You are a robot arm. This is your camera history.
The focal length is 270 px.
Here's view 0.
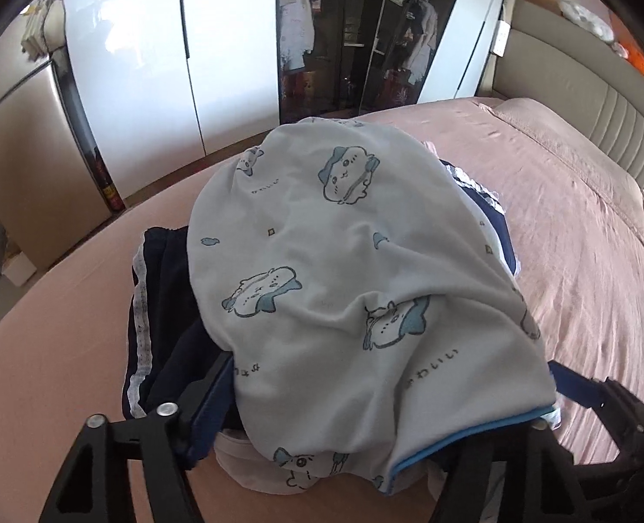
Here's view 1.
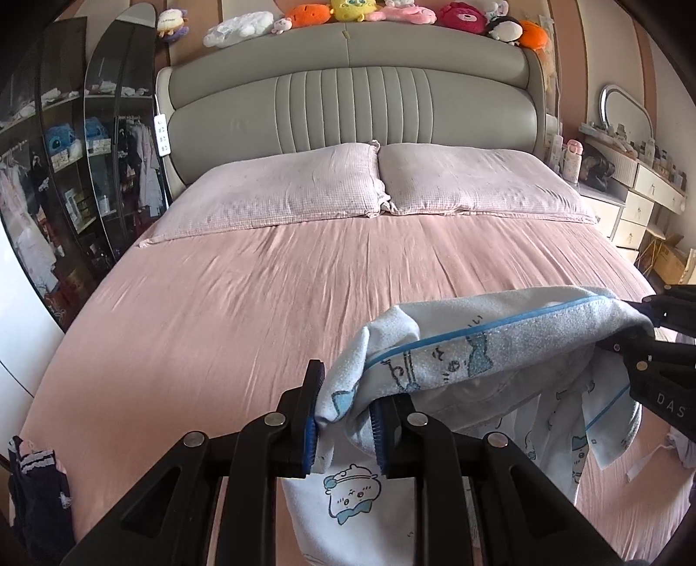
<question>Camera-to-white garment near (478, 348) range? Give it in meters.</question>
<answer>0.082 metres.</answer>
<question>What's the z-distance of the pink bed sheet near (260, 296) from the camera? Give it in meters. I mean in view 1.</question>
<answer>0.404 metres.</answer>
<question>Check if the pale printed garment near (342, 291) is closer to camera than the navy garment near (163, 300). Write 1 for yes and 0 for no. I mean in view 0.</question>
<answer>1</answer>
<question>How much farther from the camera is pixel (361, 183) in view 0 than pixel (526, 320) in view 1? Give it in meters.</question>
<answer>0.073 metres.</answer>
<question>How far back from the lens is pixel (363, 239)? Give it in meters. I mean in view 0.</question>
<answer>0.140 metres.</answer>
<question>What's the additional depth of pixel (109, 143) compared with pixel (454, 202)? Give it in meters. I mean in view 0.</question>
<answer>0.517 metres.</answer>
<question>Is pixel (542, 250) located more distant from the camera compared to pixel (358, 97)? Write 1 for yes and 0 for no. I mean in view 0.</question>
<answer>0</answer>
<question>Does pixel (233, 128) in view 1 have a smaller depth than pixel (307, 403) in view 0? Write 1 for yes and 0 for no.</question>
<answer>0</answer>
